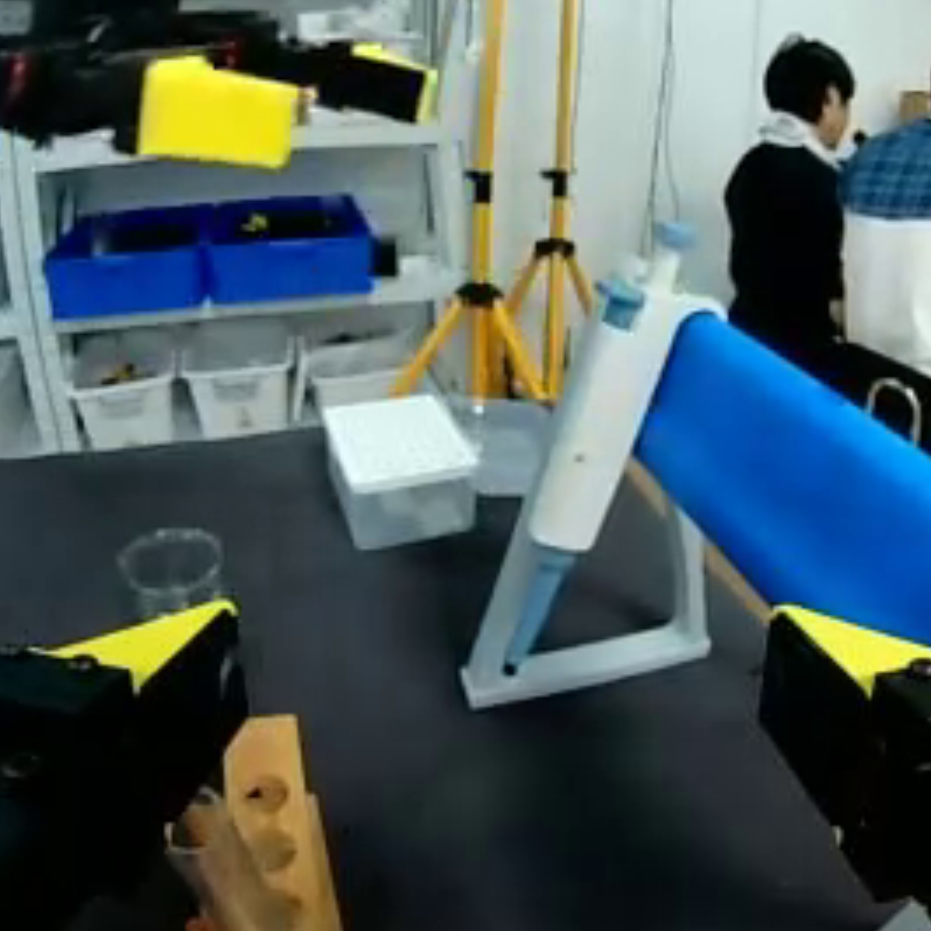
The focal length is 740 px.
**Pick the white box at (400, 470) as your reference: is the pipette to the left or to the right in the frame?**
Right

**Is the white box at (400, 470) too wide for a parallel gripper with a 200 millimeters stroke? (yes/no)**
No

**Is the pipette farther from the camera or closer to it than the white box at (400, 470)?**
Closer

